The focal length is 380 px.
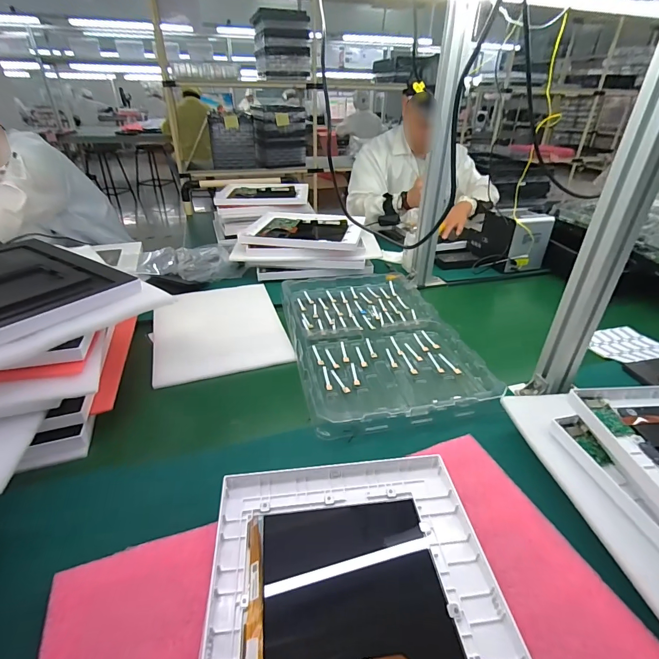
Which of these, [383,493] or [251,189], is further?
[251,189]

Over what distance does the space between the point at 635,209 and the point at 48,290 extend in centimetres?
79.2

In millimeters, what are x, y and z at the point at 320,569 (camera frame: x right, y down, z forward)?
(-22, 579, 919)

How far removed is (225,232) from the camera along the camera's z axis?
128.5 cm

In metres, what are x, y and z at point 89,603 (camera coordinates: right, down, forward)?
(-0.217, 0.247, 0.343)

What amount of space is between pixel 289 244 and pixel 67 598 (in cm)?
77.5

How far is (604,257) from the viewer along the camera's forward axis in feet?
1.60

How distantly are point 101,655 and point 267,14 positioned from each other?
289.7 cm

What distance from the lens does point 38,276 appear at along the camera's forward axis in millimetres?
579

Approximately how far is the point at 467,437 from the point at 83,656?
455mm

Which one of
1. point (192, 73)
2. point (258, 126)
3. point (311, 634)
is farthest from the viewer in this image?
point (258, 126)

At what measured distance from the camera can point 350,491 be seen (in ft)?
1.41

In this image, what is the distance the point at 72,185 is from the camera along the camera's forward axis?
3.650ft

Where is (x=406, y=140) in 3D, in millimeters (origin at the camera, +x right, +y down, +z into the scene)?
(271, -664, 1332)

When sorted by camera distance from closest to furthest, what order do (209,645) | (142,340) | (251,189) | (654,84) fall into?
(209,645), (654,84), (142,340), (251,189)

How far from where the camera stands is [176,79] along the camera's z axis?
7.355ft

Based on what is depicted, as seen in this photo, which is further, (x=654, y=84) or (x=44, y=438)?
(x=44, y=438)

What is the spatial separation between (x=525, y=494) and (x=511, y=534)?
6.1 cm

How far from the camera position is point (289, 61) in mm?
2389

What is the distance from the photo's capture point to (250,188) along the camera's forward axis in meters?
1.36

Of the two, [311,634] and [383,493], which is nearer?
[383,493]

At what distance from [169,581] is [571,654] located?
1.175 ft

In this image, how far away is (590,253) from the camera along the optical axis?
501 millimetres
